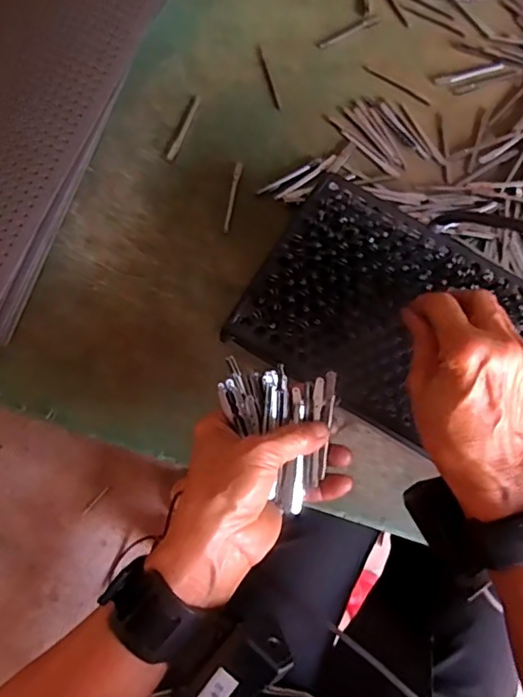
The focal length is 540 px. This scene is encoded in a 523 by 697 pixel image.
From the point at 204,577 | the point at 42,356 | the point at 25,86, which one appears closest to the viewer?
the point at 204,577

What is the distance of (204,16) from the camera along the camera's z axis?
0.512m

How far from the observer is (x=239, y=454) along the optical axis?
298mm

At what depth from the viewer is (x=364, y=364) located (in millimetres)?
375

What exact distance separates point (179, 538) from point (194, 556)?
0.040 ft

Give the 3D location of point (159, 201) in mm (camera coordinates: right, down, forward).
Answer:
(-89, -128, 472)

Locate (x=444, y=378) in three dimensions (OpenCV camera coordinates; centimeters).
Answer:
(10.1, 1.7, 29.8)

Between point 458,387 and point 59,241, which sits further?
point 59,241

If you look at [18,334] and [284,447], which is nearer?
[284,447]

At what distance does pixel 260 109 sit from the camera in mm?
492

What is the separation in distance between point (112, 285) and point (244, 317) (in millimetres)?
140

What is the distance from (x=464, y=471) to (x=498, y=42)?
425 millimetres

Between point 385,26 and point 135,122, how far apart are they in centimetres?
25.3

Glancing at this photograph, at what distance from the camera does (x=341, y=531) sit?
1.511 feet

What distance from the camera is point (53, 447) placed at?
986 mm

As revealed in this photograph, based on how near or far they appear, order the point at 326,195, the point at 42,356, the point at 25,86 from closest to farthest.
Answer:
the point at 326,195 < the point at 42,356 < the point at 25,86

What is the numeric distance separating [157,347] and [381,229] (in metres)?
0.198

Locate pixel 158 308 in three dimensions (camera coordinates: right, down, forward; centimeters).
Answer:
(-8.6, -3.3, 44.9)

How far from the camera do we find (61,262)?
1.499 feet

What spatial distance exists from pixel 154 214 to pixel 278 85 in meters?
0.168

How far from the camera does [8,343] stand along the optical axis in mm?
441

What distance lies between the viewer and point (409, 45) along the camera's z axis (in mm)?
503

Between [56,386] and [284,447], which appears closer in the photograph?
[284,447]
